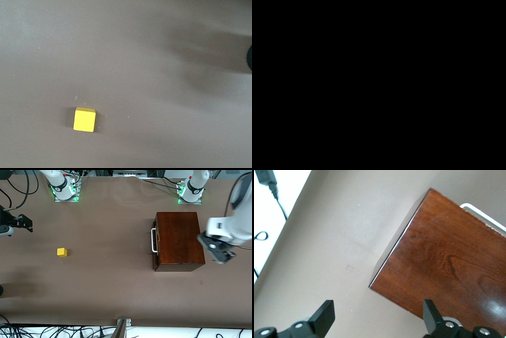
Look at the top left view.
Prompt: What's the grasp width for the block located at [84, 119]? Measure in m.
Response: 0.053 m

Prompt: Camera distance of the block located at [84, 119]? Measure in m.
Response: 0.544 m

